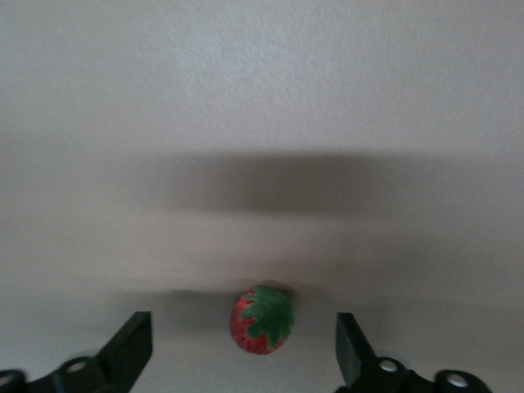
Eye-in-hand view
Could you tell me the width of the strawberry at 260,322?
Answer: 0.029m.
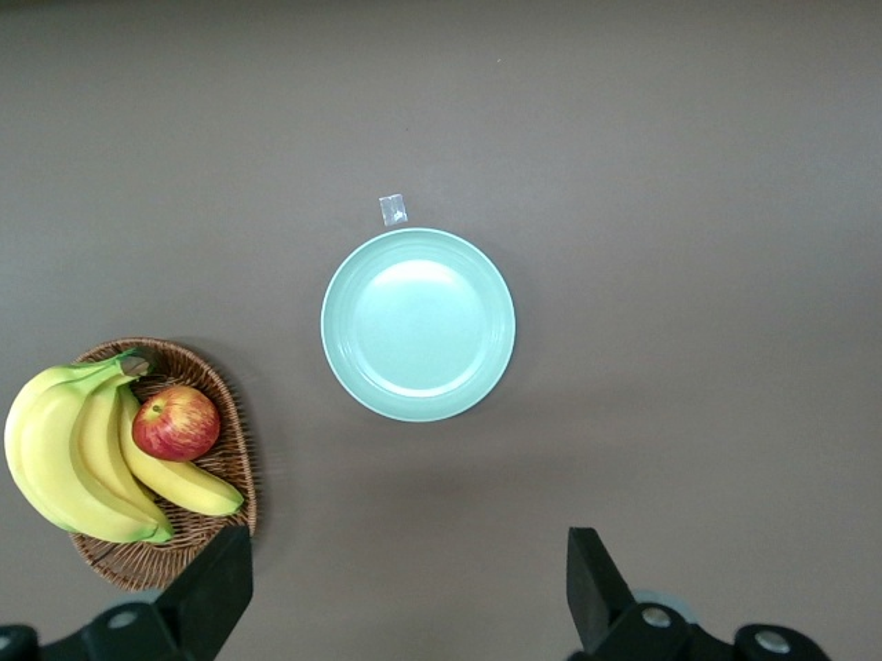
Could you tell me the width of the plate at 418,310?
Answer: 0.197m.
